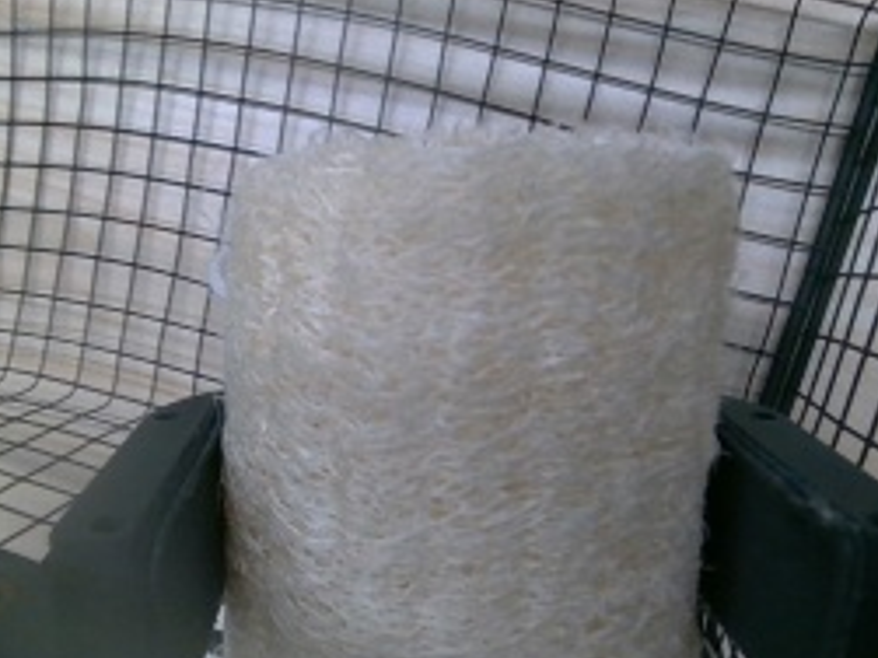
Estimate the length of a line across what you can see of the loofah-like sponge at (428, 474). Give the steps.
True size ≈ 5.1 cm
Edges: (225, 474), (704, 474)
Size in pixels = 704 - 225 = 479 px
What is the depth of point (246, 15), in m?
0.20
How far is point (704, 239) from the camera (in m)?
0.07
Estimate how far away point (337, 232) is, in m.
0.07
